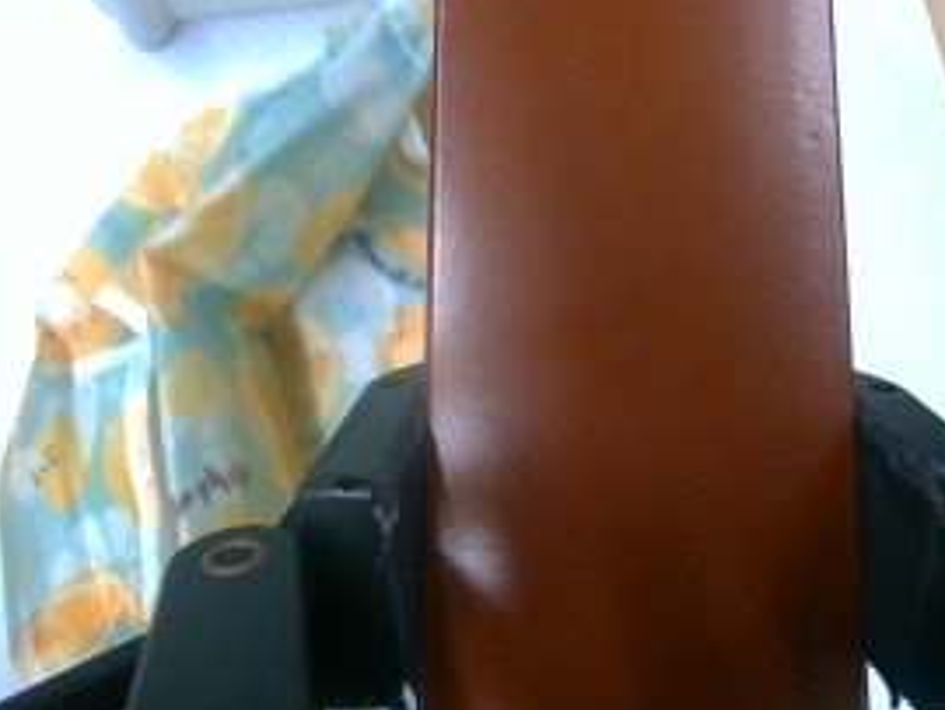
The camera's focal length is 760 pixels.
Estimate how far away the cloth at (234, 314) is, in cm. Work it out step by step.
Actual span ≈ 18.8 cm
Opposite edges: (5, 579), (418, 103)
Span in pixels = √((418 − 5)² + (579 − 103)²) = 630 px
Depth = focal length × actual span / span in pixels = 760 × 18.8 / 630 = 22.7 cm
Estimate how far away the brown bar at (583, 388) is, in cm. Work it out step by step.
Actual span ≈ 4.3 cm
Opposite edges: (432, 388), (848, 388)
Span in pixels = 848 − 432 = 416 px
Depth = focal length × actual span / span in pixels = 760 × 4.3 / 416 = 7.9 cm
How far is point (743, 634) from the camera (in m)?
0.074
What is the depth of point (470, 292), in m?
0.079
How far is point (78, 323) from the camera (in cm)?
24.3
